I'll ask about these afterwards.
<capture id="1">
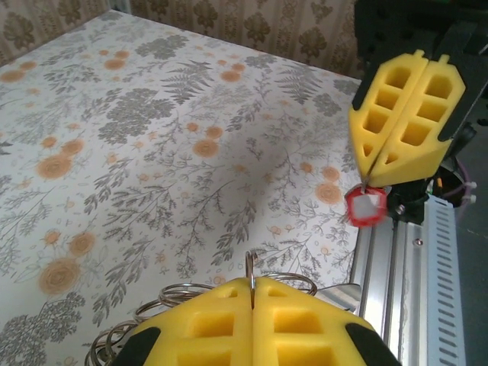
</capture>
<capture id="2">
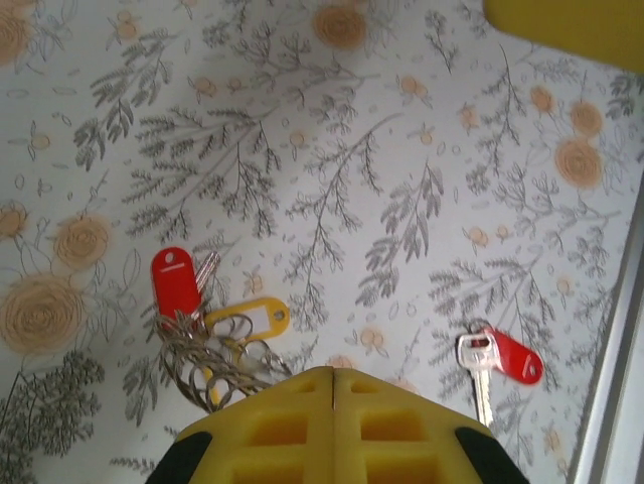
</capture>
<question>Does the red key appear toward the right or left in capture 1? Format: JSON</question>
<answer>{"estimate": "right"}</answer>
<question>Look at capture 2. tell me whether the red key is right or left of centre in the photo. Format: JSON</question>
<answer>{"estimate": "left"}</answer>
